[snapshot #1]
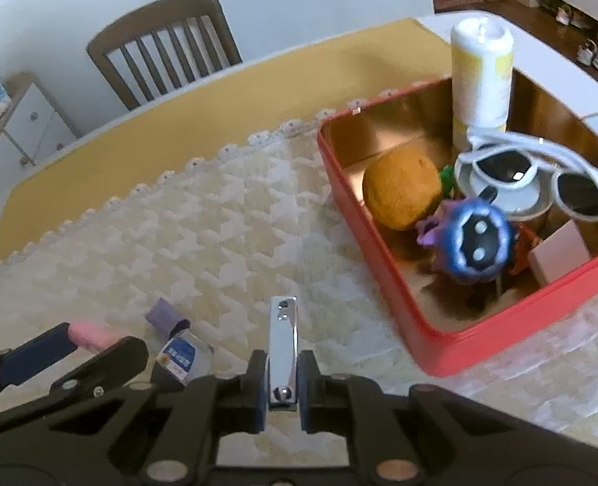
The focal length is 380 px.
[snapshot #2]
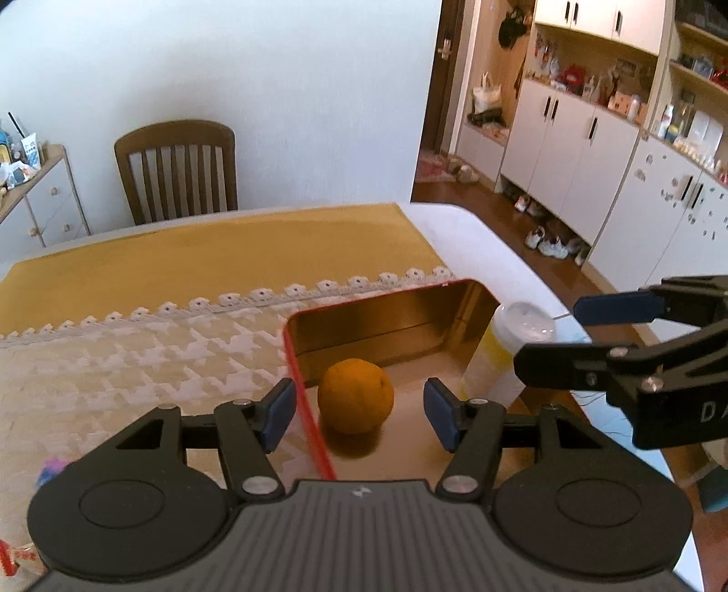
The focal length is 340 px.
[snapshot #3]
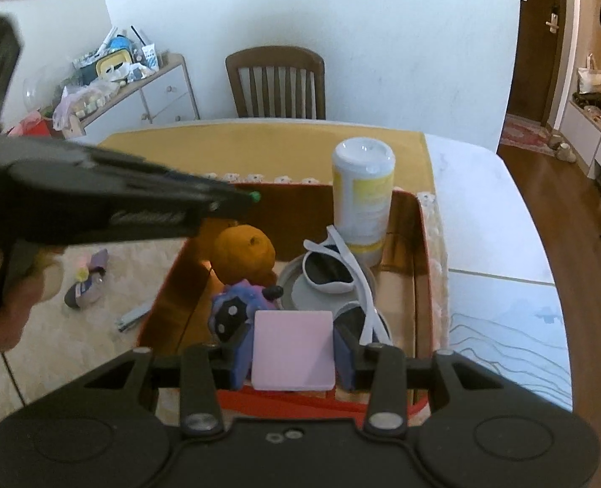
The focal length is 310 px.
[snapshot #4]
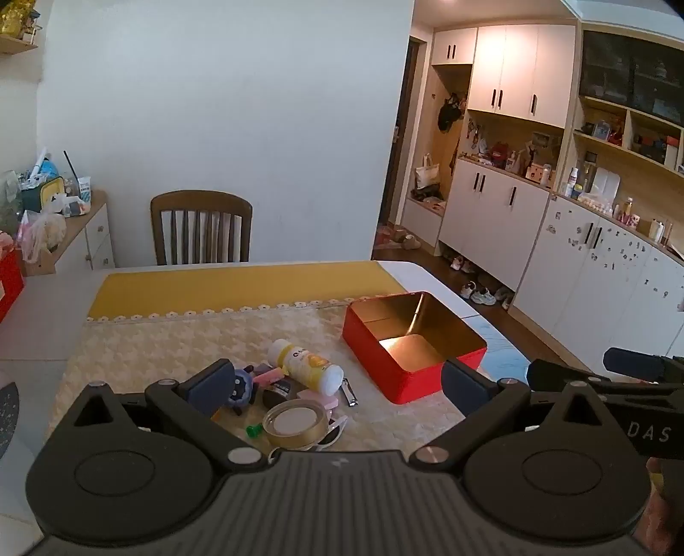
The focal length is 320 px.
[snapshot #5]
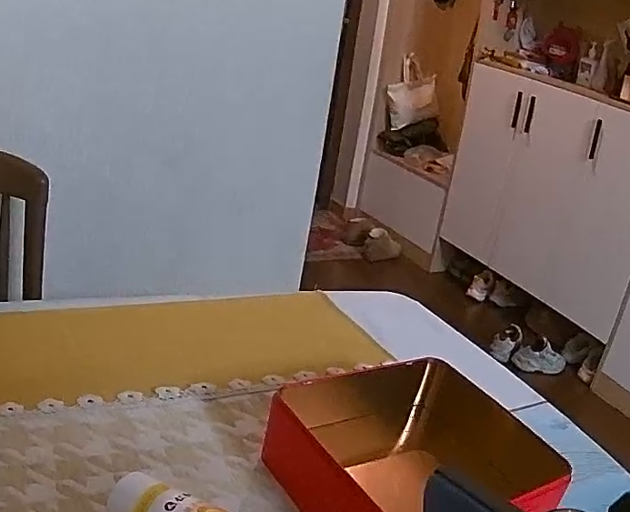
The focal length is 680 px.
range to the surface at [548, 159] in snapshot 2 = 1841 mm.
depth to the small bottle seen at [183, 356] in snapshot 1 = 243 mm.
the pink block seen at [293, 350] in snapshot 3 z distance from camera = 130 mm.
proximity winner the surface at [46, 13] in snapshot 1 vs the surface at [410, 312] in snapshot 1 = The surface at [410, 312] in snapshot 1.
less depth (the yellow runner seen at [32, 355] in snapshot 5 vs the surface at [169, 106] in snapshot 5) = The yellow runner seen at [32, 355] in snapshot 5.
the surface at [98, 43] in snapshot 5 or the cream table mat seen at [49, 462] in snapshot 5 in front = The cream table mat seen at [49, 462] in snapshot 5.
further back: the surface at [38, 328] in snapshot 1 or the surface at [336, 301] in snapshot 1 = The surface at [38, 328] in snapshot 1.
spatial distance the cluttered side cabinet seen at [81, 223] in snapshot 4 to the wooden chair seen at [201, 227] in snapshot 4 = 544 mm.
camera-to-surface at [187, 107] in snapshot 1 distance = 463 mm.
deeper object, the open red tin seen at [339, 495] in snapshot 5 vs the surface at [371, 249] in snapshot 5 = The surface at [371, 249] in snapshot 5.
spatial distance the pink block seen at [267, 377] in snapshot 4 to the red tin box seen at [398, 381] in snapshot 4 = 175 mm.
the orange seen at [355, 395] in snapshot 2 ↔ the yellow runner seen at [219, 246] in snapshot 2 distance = 290 mm.
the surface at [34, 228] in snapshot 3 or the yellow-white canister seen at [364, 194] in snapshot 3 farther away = The yellow-white canister seen at [364, 194] in snapshot 3.
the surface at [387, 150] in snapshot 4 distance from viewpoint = 1439 mm.
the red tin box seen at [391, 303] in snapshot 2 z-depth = 284 mm.
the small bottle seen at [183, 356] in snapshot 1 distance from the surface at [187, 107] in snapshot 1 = 338 mm.
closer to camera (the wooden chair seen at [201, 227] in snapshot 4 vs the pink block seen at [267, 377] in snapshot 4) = The pink block.
